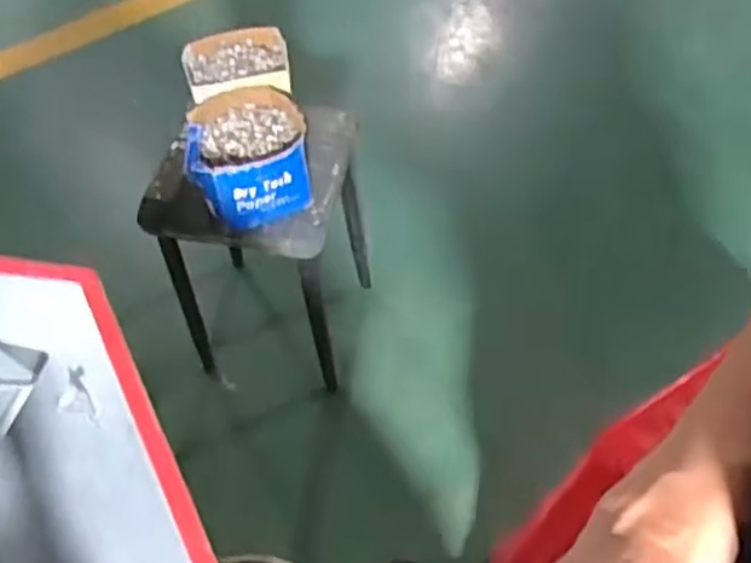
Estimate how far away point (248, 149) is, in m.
1.04
